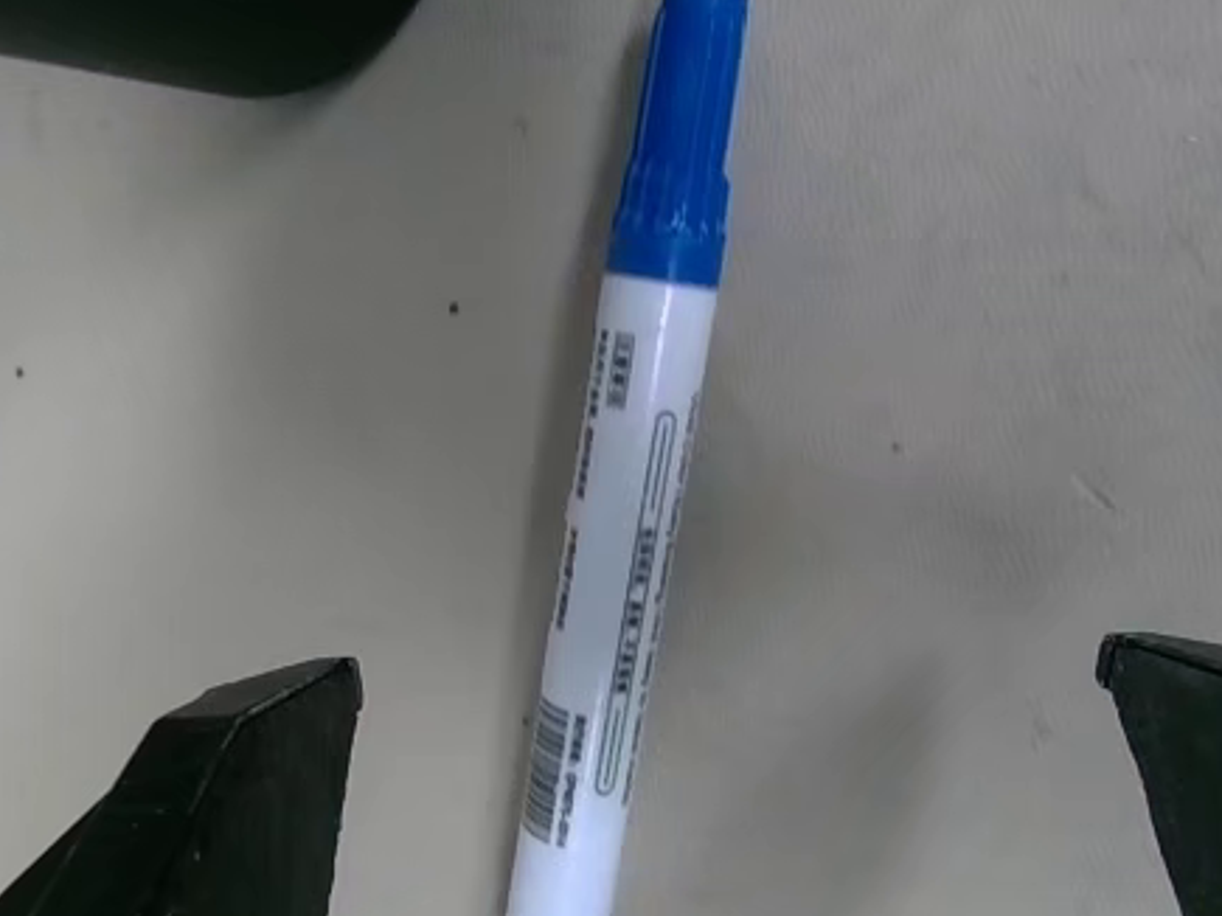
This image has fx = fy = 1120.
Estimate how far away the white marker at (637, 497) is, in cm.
13.0
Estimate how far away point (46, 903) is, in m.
0.064
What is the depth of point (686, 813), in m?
0.145
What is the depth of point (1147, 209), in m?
0.111
